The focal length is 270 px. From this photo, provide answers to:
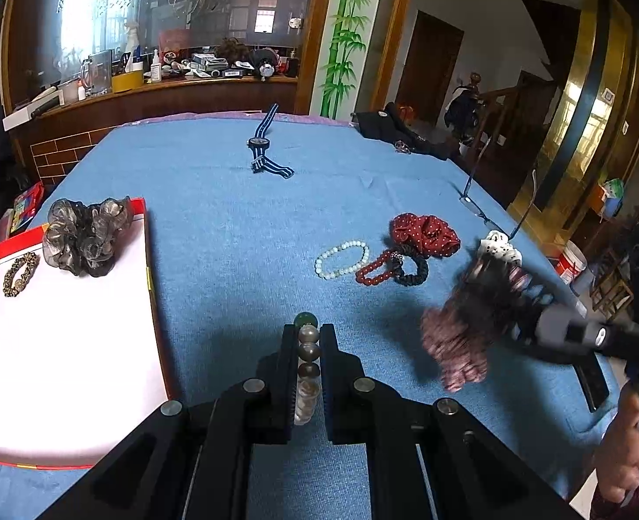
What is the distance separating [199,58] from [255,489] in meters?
1.003

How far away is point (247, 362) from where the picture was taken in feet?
0.626

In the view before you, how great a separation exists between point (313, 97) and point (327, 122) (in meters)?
0.343

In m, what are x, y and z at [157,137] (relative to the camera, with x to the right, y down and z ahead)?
(-0.340, -0.263, 0.453)

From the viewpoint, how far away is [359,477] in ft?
0.459

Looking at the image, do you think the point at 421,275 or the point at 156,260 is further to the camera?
the point at 421,275

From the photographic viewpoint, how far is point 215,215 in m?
0.304

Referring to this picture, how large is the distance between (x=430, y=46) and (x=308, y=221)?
481.8 centimetres

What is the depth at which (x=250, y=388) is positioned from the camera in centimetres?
7.6

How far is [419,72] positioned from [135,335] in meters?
4.908

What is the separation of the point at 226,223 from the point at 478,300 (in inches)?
10.45

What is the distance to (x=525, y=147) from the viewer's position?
2123 mm

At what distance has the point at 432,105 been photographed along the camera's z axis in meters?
3.871

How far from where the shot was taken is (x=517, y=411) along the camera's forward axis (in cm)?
18.2

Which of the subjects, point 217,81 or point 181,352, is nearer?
point 181,352

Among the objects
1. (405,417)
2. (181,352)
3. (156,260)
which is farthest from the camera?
(156,260)

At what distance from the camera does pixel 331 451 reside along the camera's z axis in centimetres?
15.3

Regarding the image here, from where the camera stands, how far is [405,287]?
0.278 metres

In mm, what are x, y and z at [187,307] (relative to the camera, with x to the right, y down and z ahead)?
(-115, 41, 213)

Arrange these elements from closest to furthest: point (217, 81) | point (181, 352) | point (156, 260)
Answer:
1. point (181, 352)
2. point (156, 260)
3. point (217, 81)

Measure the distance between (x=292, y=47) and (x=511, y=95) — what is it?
2900 millimetres

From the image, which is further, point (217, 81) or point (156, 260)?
point (217, 81)

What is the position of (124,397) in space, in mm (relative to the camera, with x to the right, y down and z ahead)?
(-142, 101, 139)
